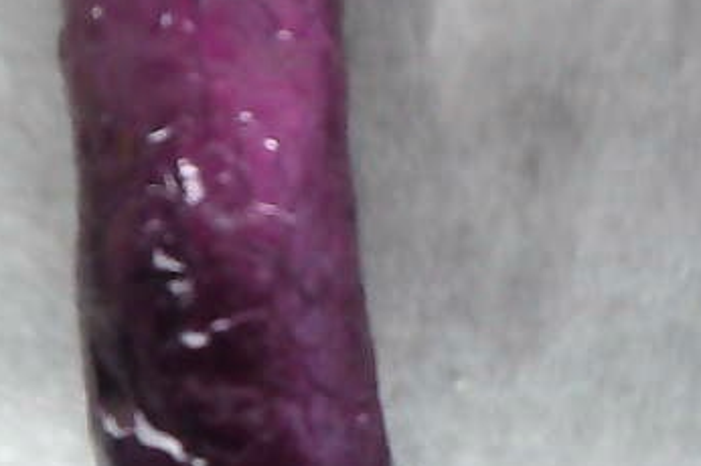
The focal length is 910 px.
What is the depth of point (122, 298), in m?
0.099
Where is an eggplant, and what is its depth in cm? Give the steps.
Position in the image: (229, 355)
Opposite edges: (79, 300), (357, 271)
Size in pixels = √((357 - 79)² + (300 - 271)²) = 280 px
Actual size ≈ 3.2 cm
Distance = focal length · actual size / size in pixels = 910 · 3.2 / 280 = 10.4 cm
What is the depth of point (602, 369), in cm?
13.8
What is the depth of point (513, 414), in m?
0.142
